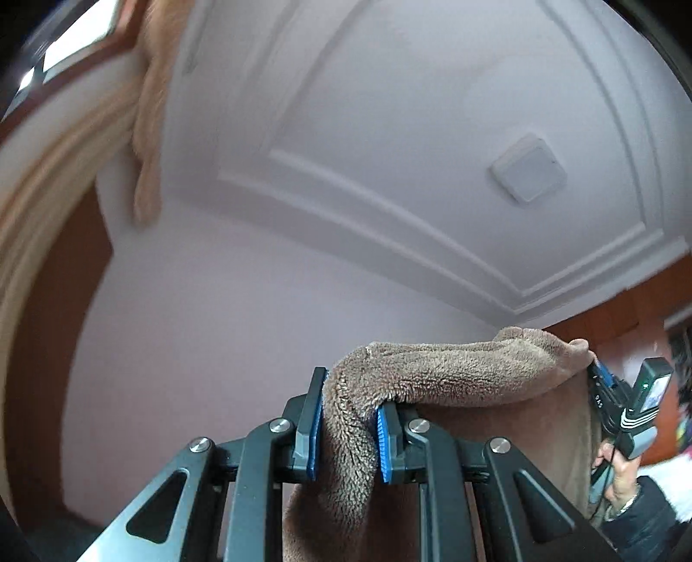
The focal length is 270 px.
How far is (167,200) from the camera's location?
1.781m

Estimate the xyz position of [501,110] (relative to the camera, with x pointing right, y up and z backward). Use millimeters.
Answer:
(916, 1185, -1095)

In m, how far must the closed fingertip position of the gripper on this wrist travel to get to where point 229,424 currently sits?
1.766

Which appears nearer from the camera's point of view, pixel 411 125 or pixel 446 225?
pixel 411 125

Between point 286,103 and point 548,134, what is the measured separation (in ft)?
5.567

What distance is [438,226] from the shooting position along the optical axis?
2123mm

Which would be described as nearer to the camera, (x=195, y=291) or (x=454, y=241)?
(x=195, y=291)

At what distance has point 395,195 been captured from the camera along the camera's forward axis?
1.885 meters

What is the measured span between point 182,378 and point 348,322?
146.2 cm

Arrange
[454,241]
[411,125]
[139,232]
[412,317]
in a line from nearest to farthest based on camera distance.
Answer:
[411,125]
[139,232]
[454,241]
[412,317]

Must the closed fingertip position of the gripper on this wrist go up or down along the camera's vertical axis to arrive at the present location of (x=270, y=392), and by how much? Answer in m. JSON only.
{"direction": "down", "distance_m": 0.583}

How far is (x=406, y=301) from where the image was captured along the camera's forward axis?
9.487 ft

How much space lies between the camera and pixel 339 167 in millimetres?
1692

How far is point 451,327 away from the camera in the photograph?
10.349 feet

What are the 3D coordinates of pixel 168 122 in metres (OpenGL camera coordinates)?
(-1.211, 1.215, -1.144)

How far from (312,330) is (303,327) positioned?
78 millimetres

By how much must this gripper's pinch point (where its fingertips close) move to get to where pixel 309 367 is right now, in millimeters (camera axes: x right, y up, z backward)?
(-318, -441, -1874)

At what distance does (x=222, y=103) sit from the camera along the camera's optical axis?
115.7 cm

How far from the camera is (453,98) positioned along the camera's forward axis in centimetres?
112.0

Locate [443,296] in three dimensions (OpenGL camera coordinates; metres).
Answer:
(1.084, 0.101, -3.016)

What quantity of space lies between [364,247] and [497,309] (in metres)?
2.090

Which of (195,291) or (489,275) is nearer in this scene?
(195,291)

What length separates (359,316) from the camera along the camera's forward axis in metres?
2.464

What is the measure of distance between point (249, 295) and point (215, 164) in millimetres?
1058

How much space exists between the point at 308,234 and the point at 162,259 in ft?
4.136

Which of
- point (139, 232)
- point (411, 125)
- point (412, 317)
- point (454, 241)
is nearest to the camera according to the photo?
point (411, 125)

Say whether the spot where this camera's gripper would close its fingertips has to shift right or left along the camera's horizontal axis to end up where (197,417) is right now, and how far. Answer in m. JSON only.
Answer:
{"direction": "left", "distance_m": 0.994}
